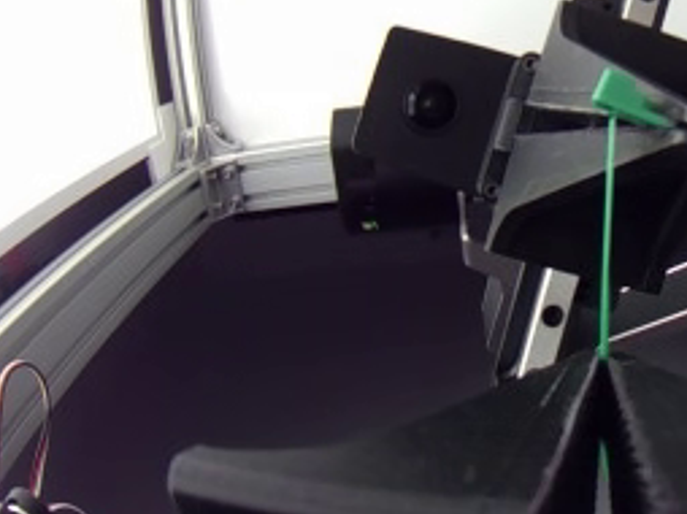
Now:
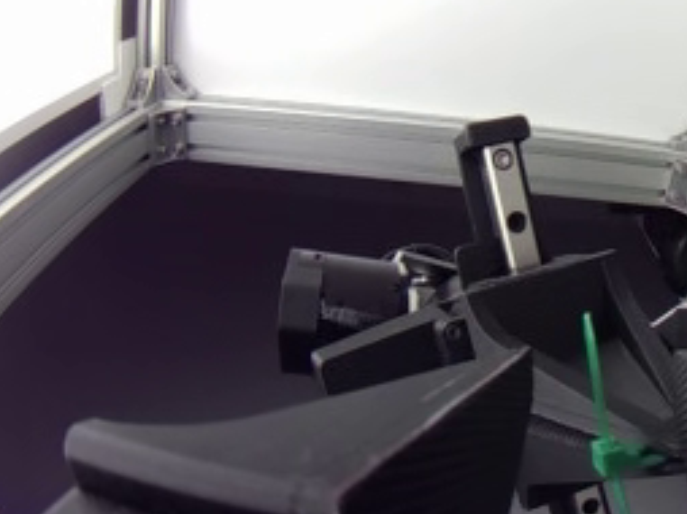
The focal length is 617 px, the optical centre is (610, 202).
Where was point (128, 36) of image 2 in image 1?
[166, 100]
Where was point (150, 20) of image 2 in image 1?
[184, 81]
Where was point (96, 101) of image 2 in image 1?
[143, 165]
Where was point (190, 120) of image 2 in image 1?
[242, 171]
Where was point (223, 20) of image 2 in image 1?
[257, 68]
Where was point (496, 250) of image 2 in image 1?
moved
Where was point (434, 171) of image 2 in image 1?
hidden
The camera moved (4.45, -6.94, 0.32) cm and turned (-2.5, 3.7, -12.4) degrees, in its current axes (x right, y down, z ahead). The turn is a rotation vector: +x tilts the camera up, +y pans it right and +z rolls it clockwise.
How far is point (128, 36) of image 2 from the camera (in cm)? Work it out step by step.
Match in image 1: (166, 100)
Lens distortion: too large to triangulate
Estimated depth ≈ 56.9 cm
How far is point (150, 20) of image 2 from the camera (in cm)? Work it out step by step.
Match in image 1: (184, 81)
Lens distortion: too large to triangulate
Estimated depth ≈ 58.1 cm
